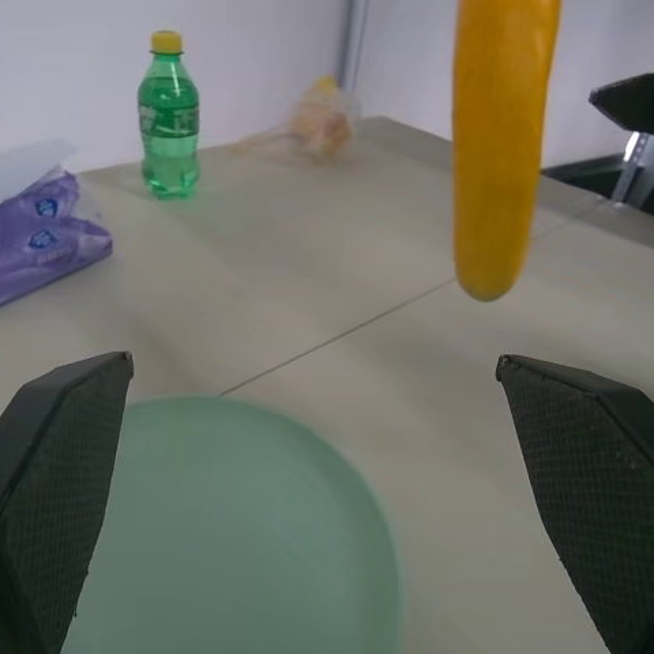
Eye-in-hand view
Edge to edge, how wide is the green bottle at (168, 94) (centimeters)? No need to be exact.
6 centimeters.

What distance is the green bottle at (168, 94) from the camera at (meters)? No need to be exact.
0.52 meters.

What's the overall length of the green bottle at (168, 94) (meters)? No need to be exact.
0.16 meters.

